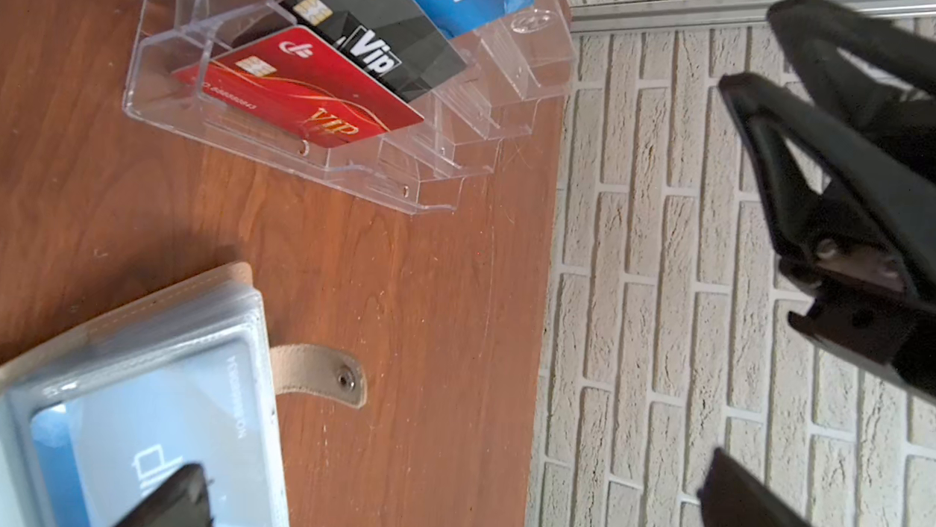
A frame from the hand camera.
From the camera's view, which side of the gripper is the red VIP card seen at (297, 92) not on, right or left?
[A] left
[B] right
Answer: B
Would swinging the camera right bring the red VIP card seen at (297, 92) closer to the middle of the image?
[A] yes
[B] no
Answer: B
